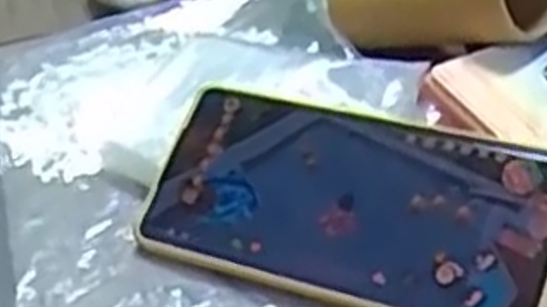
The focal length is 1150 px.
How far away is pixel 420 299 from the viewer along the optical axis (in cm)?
40.6

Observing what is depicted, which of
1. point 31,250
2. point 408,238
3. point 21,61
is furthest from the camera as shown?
point 21,61

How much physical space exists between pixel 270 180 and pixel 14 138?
0.437ft

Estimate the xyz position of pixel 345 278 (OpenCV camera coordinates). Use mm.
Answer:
(26, 45, 419)

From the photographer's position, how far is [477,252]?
407mm

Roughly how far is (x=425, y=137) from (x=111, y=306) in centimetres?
13.5

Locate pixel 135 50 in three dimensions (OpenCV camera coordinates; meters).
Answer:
(-0.068, -0.050, 0.564)

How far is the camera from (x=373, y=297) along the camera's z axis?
41.2cm

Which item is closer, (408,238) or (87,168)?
(408,238)

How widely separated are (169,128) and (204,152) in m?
0.025

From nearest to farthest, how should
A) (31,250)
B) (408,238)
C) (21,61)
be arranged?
(408,238), (31,250), (21,61)

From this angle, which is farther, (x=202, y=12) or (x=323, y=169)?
(x=202, y=12)

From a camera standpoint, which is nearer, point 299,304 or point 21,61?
point 299,304

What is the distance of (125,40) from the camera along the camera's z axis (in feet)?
1.868

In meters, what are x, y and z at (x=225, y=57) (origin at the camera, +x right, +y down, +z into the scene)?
(-0.021, -0.042, 0.507)

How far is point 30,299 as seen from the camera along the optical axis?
437mm

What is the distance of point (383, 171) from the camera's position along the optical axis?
0.432m

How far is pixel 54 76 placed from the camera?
0.553 metres

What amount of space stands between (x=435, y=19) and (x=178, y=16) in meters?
0.150

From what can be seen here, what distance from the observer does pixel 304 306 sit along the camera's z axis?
1.391ft

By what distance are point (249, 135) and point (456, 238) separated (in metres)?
0.098

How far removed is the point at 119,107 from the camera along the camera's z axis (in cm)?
51.5
